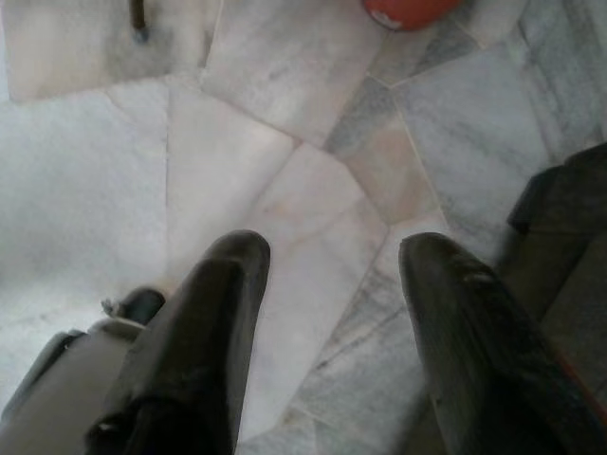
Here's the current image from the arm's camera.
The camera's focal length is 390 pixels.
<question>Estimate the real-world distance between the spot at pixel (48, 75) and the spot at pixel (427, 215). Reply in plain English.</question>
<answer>Measured in 3D, the distance from the spot at pixel (48, 75) to the spot at pixel (427, 215) is 666 mm.</answer>
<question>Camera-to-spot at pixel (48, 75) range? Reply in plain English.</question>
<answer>Measured from the camera, the spot at pixel (48, 75) is 559 mm away.</answer>
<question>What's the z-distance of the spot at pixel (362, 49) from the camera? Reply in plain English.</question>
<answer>The range from the camera to the spot at pixel (362, 49) is 688 mm.</answer>
